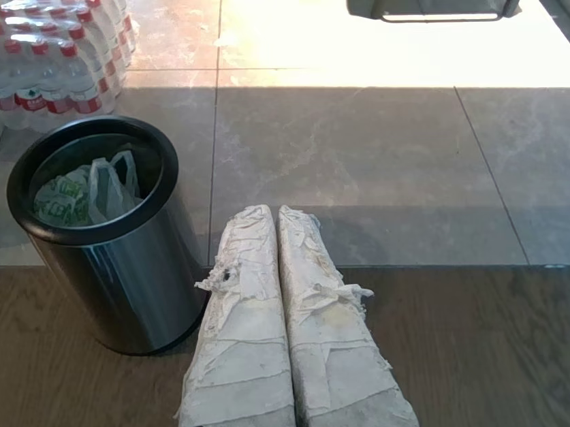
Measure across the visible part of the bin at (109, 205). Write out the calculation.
Real span ~ 37.4 cm
Edge pixels: (58, 129), (192, 329)
Span in the image = sqrt((192 - 58)**2 + (329 - 129)**2) = 241 px
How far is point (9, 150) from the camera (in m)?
1.020
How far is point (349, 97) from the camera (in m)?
1.109
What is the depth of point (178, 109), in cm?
109.3
